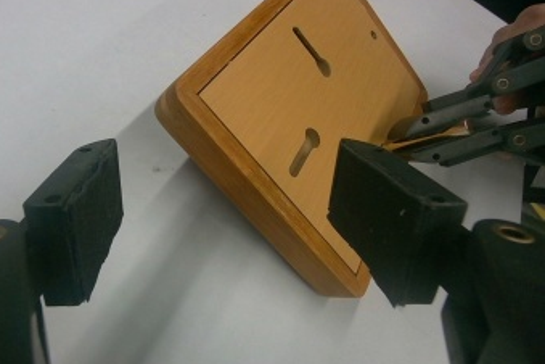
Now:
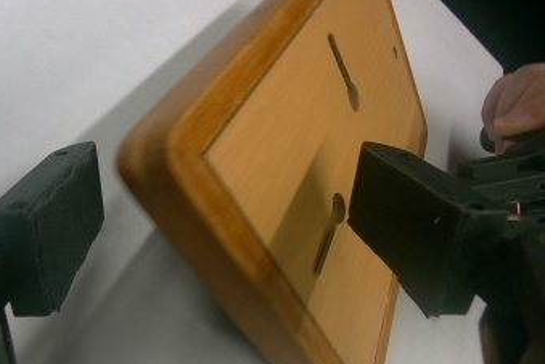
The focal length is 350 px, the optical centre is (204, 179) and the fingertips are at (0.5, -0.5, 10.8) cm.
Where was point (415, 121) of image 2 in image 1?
[406, 85]
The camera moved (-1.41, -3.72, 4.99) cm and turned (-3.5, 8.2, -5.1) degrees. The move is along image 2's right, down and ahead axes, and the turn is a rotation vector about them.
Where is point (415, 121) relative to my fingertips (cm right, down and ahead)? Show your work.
In image 1: (406, 85)
Lens distortion: small
Without the rotation = (406, 85) rotated by (3.5, -8.2, 5.1) degrees = (354, 84)
Shift in x = 354 - 415 = -61 px
Pixels from centre = 354 - 204 = 150 px
Depth = (focal length * move right - pixels from centre * move ahead) / shift = (350 * (-1.41) - 150 * 4.99) / (-61) = (-493.5 - 748.5) / (-61) = -1242 / (-61) = 20.4 cm
Right of the camera: about 12.5 cm
Down from the camera: about -3.4 cm
Offset = (right, down, depth) - fingertips = (12.5, -3.4, 20.4) - (0.5, -0.5, 10.8) = (12.0, -2.9, 9.6) cm
Would closing now pinch that exact spot? no
